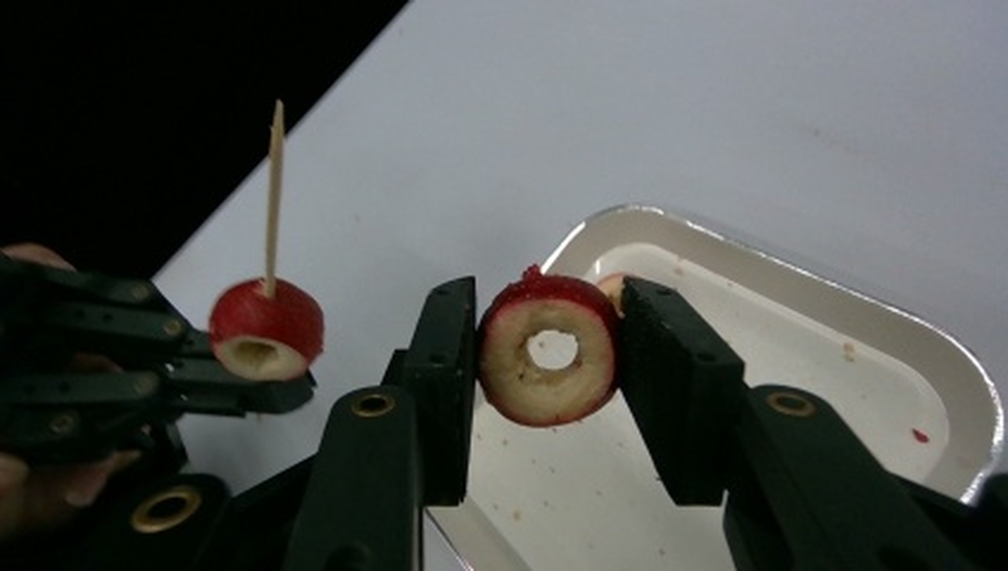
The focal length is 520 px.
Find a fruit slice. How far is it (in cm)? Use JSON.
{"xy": [550, 317], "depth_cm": 9.4}
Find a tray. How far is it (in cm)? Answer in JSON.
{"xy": [569, 507], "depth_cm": 18.7}
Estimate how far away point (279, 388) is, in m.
0.163
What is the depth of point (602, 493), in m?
0.183
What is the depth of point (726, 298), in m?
0.195
